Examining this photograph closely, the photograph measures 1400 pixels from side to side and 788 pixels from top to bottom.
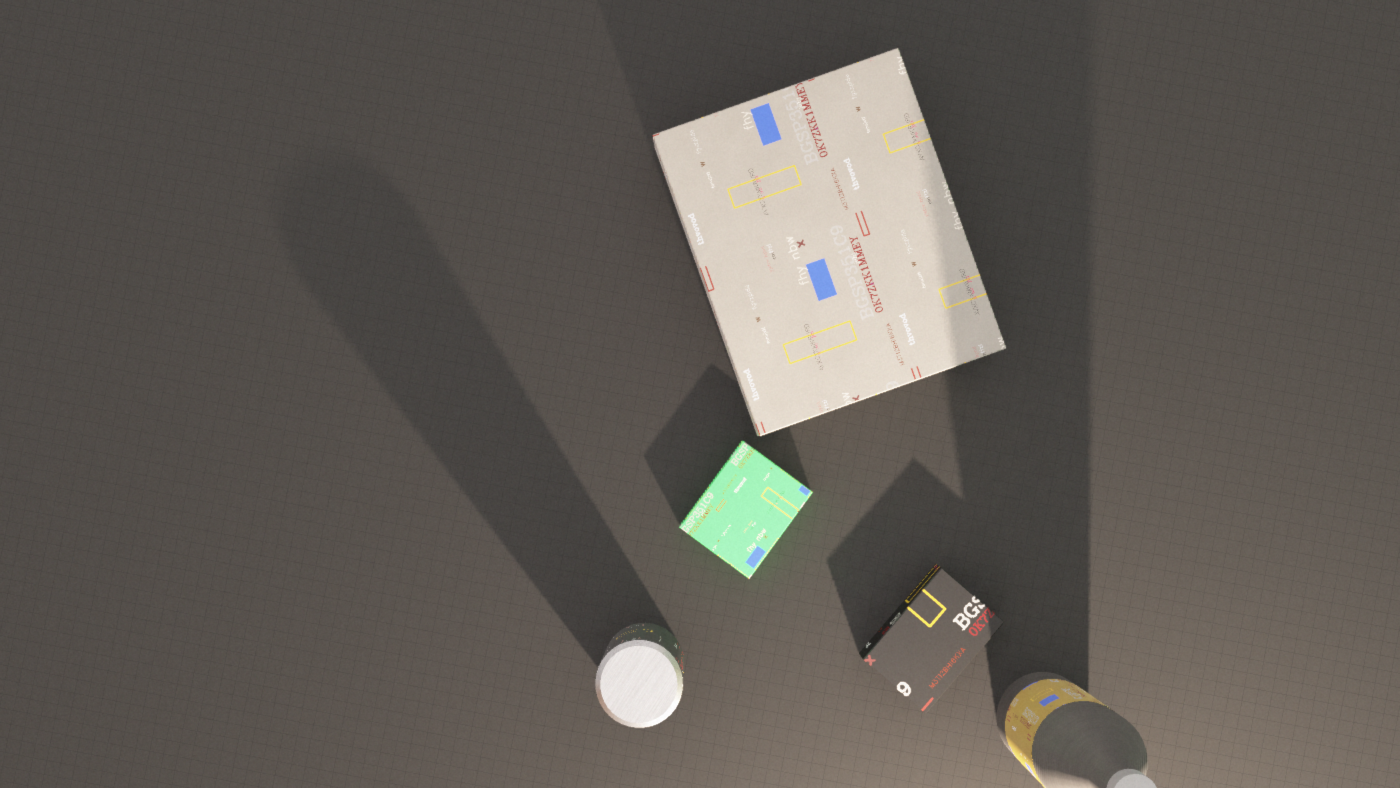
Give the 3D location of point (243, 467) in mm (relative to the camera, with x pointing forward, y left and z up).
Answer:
(1410, 377, -61)

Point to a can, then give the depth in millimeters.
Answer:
[641, 675], 1285 millimeters

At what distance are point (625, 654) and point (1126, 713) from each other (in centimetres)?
43.0

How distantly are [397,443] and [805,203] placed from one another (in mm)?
389

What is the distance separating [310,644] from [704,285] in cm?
43.9

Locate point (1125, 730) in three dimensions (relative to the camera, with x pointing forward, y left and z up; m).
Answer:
(1.205, -0.300, -0.237)

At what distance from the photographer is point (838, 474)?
4.624 feet

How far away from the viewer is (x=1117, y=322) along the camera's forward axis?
141.2 centimetres

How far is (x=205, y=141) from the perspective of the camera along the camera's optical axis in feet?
4.643

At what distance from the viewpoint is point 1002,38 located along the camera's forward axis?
1.416 m

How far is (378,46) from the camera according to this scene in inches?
55.77

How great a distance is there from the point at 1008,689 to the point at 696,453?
0.321 metres

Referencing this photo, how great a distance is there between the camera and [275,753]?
1.405 meters

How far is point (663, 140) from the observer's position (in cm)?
135.2

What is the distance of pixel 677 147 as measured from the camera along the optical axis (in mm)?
1352
